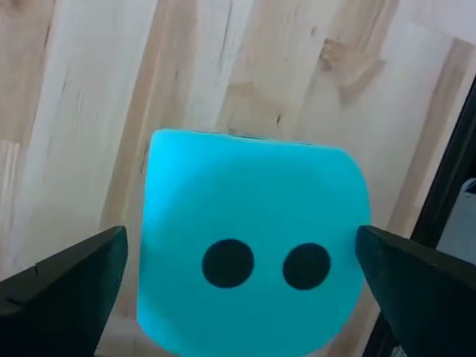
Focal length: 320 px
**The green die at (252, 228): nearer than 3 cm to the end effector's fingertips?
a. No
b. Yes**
b.

